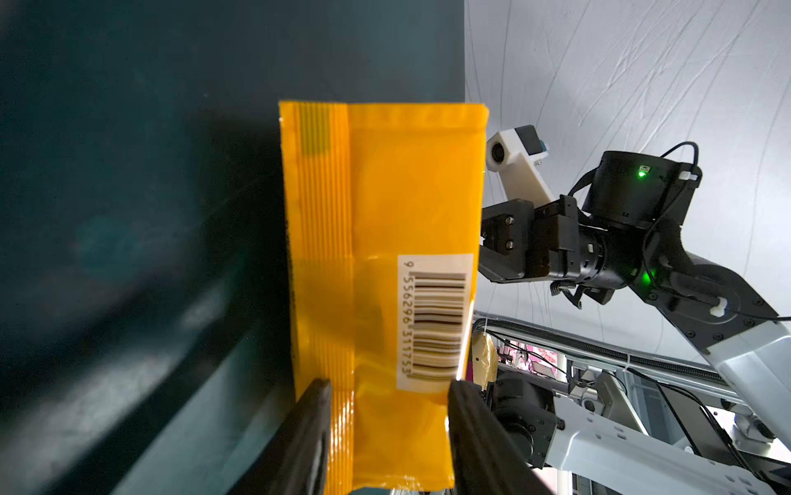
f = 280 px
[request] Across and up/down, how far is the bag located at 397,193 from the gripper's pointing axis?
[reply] Shift 0.2 cm right and 6.4 cm up.
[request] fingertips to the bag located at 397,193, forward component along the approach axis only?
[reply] Around 1.5 cm forward.
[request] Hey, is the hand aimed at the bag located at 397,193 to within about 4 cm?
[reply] no
